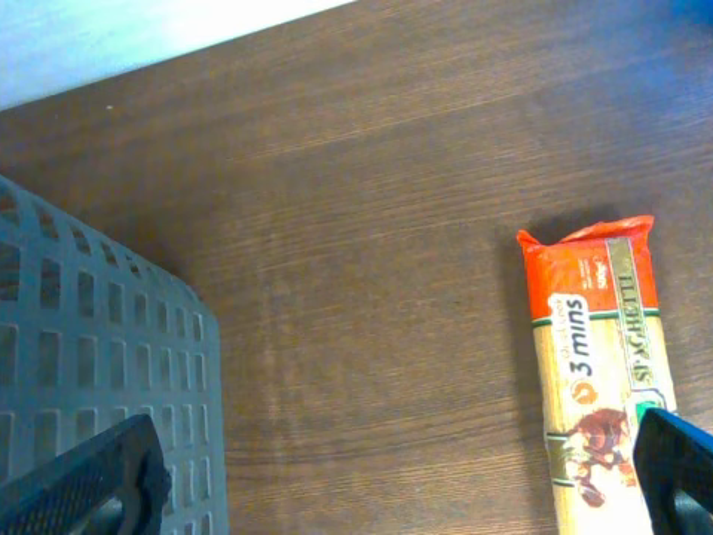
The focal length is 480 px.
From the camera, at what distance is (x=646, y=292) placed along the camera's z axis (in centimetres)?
30.5

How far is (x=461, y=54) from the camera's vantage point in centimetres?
42.7

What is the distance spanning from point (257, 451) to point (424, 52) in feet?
1.225

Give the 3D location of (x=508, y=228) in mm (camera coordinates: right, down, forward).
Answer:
(122, -31, 376)

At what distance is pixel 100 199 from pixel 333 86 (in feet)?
0.844

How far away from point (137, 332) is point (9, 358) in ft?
0.298

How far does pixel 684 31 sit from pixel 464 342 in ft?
1.036

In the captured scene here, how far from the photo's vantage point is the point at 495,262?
0.372 metres

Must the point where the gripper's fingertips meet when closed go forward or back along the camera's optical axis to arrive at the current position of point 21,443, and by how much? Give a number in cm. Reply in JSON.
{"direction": "forward", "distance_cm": 11.2}

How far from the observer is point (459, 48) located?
42.9cm

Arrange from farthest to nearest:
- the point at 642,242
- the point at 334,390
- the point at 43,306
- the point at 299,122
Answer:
the point at 299,122
the point at 334,390
the point at 642,242
the point at 43,306

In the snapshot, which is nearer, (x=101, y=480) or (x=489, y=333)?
(x=101, y=480)

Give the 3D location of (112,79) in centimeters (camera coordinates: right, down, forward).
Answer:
(-26.0, -20.2, 53.9)

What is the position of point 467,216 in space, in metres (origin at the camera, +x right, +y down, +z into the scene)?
(0.091, -0.042, 0.388)

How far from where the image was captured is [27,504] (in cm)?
6.7

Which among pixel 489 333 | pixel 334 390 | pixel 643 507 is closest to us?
pixel 643 507

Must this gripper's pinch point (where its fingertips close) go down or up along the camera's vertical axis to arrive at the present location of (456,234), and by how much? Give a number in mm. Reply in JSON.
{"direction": "up", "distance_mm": 61}

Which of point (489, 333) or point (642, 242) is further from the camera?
point (489, 333)

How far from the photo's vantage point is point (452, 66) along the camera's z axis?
427 millimetres

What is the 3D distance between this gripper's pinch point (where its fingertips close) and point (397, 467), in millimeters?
286

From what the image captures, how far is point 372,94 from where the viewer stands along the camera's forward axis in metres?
0.443

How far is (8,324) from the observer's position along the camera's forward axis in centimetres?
21.0

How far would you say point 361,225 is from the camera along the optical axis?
413 millimetres

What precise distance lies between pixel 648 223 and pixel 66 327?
14.06 inches

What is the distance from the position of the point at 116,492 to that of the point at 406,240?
0.328 m

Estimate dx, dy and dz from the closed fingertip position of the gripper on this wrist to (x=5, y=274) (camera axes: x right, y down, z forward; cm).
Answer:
(-15.2, -3.1, 11.7)
